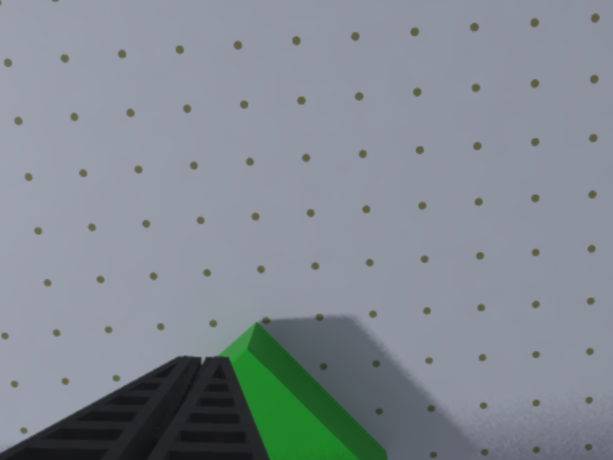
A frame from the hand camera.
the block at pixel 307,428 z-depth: 291 millimeters.
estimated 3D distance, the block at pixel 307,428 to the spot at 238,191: 113 millimeters.
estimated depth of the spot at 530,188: 286 millimeters.
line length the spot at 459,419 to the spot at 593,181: 133 millimeters.
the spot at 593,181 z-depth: 284 millimeters.
